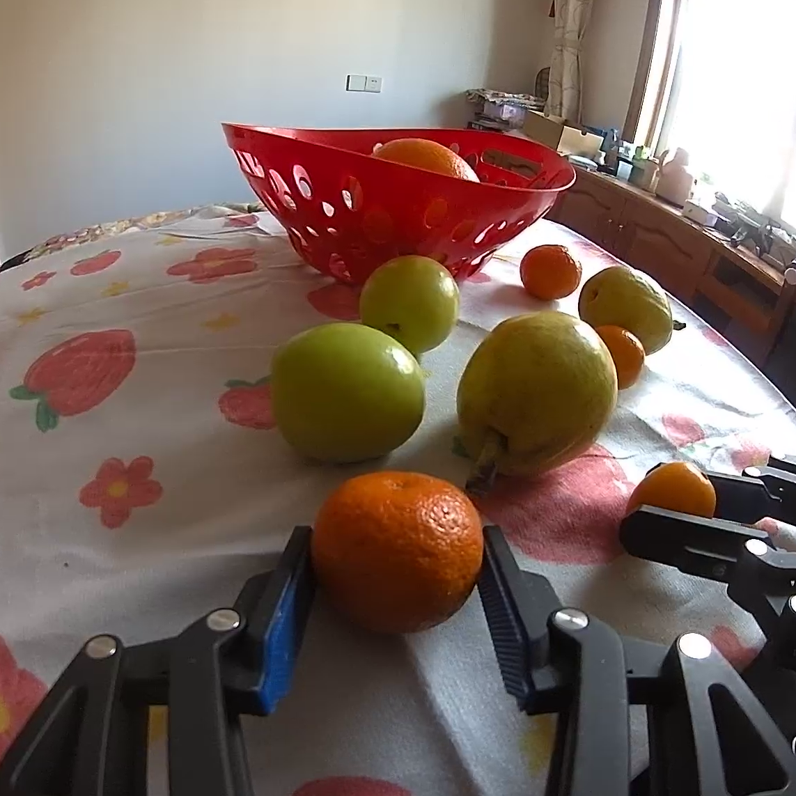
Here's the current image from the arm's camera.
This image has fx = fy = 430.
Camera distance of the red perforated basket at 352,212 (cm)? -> That's 19.2 cm.
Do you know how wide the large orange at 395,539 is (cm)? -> 4.1 cm wide.
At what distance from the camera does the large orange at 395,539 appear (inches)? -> 3.6 in, roughly.
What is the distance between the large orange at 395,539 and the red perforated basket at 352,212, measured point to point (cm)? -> Around 16.6 cm, point to point.
